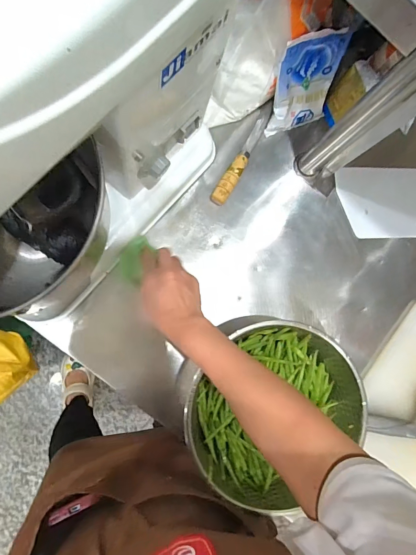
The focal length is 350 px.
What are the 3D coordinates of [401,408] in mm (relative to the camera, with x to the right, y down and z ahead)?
(327, 222, 592)

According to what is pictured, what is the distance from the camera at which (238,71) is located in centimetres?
50.0

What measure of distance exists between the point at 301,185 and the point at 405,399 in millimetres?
404

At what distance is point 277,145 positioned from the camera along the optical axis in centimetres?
58.9

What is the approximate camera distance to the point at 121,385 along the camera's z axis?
0.524 meters

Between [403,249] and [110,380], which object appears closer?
[110,380]

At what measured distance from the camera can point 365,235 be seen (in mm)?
608

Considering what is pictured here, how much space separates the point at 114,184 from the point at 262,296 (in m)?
0.286

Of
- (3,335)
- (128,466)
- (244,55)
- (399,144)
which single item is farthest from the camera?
(399,144)

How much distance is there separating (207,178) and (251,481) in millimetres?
456

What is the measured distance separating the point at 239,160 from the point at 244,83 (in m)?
0.107

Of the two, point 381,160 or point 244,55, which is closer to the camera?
point 244,55

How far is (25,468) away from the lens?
1.223m

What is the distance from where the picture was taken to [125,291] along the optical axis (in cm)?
53.1

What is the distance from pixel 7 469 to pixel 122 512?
1082mm

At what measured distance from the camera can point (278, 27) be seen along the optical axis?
446 mm

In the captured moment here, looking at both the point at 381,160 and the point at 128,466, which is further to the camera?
the point at 381,160

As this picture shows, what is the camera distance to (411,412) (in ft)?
1.951

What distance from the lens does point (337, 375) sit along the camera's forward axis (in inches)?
20.88

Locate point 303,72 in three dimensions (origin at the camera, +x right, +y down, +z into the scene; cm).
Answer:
(14.4, -30.8, 52.6)

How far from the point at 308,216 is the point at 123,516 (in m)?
0.503

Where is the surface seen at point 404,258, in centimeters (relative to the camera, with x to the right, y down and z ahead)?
(35.3, -3.4, 63.0)

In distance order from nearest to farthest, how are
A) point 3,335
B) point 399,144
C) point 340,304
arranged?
point 340,304
point 3,335
point 399,144
